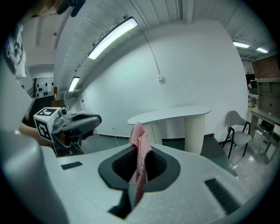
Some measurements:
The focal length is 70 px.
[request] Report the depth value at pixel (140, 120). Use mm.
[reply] approximately 945 mm
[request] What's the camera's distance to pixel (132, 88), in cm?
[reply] approximately 144 cm
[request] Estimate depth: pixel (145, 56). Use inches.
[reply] approximately 46 in
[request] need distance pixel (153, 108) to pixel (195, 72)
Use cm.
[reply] approximately 107 cm
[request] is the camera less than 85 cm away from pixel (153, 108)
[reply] no
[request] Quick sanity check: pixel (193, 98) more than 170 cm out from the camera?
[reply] no
